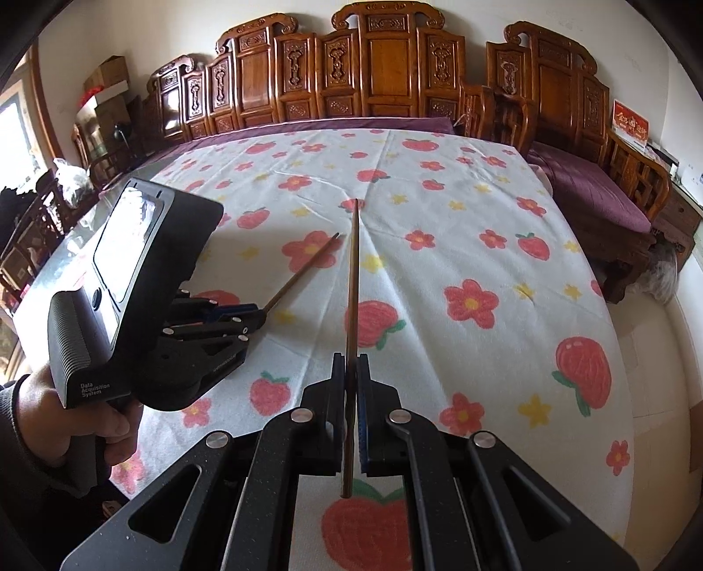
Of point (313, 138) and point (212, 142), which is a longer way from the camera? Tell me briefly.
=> Point (212, 142) is further away.
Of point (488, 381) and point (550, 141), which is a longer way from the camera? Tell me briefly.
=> Point (550, 141) is further away.
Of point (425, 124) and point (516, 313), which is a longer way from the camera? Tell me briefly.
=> Point (425, 124) is further away.
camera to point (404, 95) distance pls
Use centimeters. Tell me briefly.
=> 95 cm, roughly.
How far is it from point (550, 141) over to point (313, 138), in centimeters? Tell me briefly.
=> They're about 112 cm apart.
